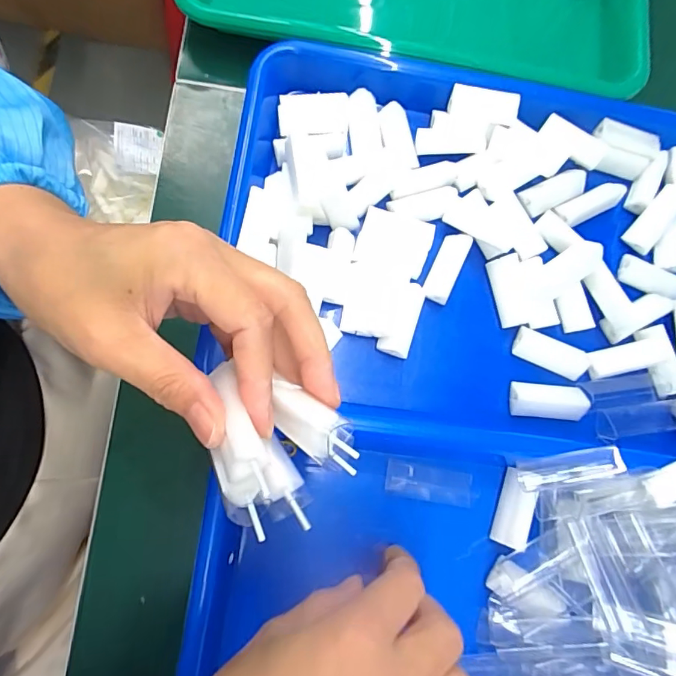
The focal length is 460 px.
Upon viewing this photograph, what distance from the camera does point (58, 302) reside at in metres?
0.182

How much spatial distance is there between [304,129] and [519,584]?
308mm

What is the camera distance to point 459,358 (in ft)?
0.995

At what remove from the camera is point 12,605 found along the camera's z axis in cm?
31.3

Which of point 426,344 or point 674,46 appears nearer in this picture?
point 426,344

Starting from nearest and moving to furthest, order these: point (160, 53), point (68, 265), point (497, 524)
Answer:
1. point (68, 265)
2. point (497, 524)
3. point (160, 53)

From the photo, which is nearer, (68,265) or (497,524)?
(68,265)

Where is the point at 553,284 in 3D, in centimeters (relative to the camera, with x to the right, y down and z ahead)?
(14.0, -3.5, 30.1)

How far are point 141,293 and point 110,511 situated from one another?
0.161 meters

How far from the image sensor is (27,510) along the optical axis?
29.9cm

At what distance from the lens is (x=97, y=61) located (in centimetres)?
111.1

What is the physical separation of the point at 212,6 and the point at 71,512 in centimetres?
36.2

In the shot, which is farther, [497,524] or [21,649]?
[21,649]

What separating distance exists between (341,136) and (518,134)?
12.2 centimetres

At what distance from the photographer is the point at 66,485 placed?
12.79 inches

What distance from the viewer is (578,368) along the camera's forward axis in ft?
0.983

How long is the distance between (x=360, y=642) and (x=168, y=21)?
1.240m

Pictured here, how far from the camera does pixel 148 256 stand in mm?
175

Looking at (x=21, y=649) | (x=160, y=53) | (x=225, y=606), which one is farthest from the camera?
(x=160, y=53)

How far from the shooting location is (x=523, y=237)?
0.312 m

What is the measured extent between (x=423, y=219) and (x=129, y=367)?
0.674 ft

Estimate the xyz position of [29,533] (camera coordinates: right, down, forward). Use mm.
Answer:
(-202, 128, 303)

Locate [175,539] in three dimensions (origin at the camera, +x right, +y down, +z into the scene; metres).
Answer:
(-0.096, 0.120, 0.274)
